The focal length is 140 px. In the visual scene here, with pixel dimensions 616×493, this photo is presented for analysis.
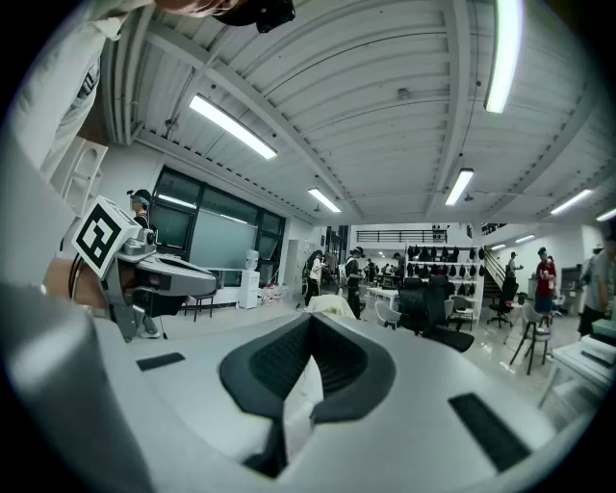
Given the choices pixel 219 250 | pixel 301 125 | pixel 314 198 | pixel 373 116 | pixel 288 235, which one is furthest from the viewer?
pixel 288 235

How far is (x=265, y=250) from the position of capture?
4277 mm

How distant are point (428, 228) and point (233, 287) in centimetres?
680.4

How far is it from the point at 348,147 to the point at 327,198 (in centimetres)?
111.2

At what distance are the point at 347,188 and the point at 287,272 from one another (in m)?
2.82

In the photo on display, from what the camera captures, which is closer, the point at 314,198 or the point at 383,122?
the point at 383,122

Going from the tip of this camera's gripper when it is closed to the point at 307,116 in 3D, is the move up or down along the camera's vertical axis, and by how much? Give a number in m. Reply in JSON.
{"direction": "up", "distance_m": 1.556}

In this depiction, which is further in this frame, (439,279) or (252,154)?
(252,154)

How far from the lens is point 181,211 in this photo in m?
2.27

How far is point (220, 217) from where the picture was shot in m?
2.99

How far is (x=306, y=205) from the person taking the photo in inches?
168.35

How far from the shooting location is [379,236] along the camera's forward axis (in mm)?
5459

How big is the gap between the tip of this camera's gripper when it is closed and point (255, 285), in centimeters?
335.0

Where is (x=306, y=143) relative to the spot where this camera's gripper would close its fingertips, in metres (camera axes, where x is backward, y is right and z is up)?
(-1.730, -0.078, 1.467)

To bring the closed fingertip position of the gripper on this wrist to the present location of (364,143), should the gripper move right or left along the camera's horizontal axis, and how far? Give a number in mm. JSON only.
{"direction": "right", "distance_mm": 725}

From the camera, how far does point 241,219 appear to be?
3.52m

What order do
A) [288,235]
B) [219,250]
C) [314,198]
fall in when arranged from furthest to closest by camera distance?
[288,235], [314,198], [219,250]

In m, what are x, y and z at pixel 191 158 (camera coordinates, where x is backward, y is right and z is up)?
(-1.984, -2.252, 1.563)

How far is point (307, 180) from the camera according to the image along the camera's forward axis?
2.90 meters

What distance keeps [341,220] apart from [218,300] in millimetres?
4183

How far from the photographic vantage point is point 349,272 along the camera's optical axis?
2.72 m

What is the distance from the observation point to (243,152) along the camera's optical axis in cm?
209.6

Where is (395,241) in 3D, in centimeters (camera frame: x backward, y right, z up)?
(-508.4, 315.7, 5.1)

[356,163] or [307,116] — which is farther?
[356,163]

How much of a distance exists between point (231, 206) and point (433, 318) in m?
4.37

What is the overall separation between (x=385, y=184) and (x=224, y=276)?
13.578 ft

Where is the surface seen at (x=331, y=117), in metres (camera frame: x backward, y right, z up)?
(-1.384, 0.225, 1.468)
